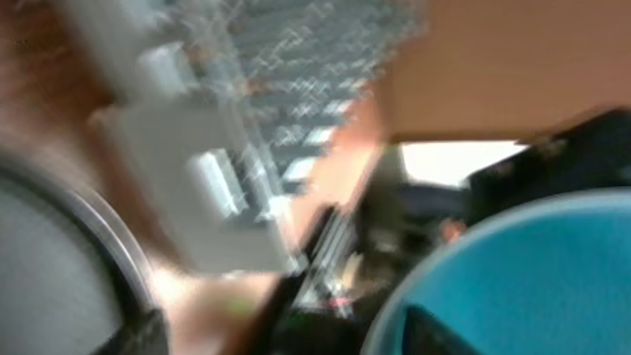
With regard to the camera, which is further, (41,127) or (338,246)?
(338,246)

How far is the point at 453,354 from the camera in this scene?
72 millimetres

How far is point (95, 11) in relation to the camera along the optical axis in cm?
24.0

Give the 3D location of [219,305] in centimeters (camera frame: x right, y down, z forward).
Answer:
(-9.0, 12.0, 40.5)

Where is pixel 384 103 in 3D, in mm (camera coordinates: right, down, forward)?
(135, -148, 881)

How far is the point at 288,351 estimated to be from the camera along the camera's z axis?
1.501ft

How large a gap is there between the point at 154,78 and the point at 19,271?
0.133 m

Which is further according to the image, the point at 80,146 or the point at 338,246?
the point at 338,246

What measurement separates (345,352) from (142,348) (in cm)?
39.3

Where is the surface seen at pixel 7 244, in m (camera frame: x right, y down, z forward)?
(-0.167, 0.037, 0.227)

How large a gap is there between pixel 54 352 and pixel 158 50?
191mm

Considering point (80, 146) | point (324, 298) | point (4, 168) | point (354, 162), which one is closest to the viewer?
point (4, 168)

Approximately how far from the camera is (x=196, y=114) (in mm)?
262

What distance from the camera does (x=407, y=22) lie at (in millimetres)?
686

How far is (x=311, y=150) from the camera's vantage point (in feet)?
1.413

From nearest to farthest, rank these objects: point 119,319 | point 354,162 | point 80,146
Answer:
1. point 80,146
2. point 119,319
3. point 354,162

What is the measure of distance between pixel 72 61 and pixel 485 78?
27.90 inches

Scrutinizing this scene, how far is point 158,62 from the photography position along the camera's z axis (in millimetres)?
255

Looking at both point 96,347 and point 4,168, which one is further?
point 96,347

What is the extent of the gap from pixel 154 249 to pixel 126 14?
0.173 m

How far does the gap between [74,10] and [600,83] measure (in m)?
0.790

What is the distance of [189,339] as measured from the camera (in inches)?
14.47

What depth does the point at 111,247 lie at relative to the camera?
27.1cm
